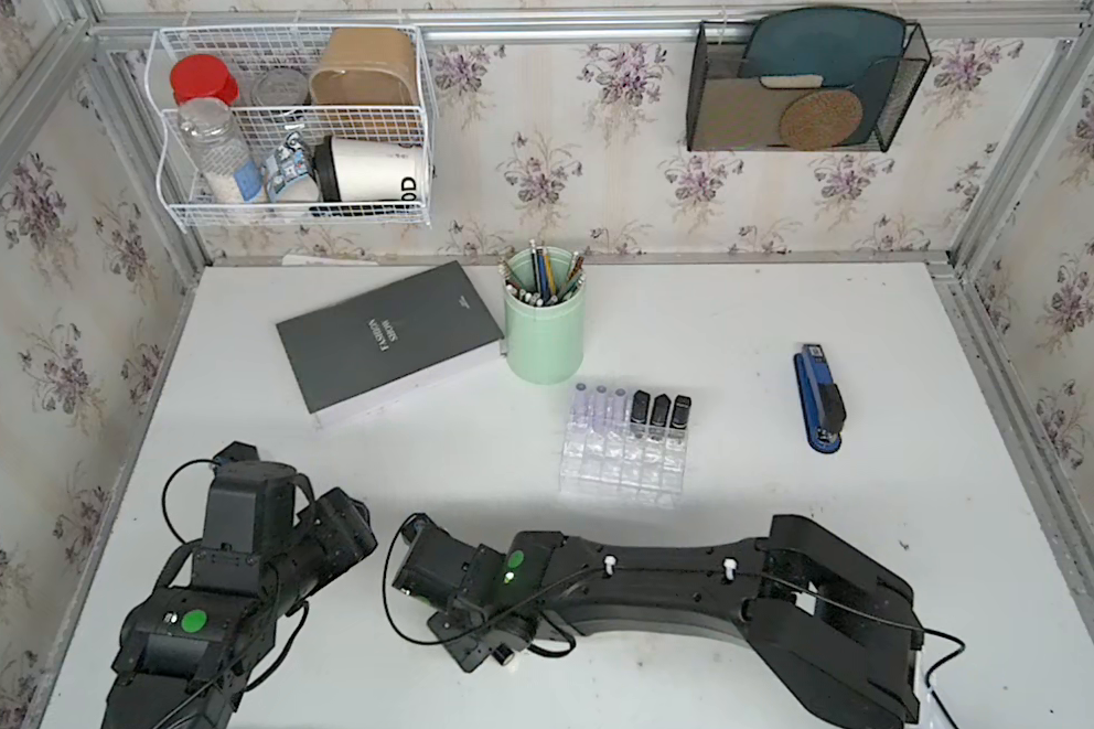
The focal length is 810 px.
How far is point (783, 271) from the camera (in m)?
1.235
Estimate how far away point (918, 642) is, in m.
0.539
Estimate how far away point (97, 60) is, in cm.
96.5
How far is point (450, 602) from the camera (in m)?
0.670
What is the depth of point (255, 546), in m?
0.575
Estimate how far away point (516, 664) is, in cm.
85.4
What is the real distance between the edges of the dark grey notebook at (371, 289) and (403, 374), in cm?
14.8
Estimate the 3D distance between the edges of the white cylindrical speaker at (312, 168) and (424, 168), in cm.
12.6
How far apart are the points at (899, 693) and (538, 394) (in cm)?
62.6
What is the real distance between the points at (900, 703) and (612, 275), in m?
0.821
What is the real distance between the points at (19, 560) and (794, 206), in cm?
109.1
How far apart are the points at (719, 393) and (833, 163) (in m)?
0.382
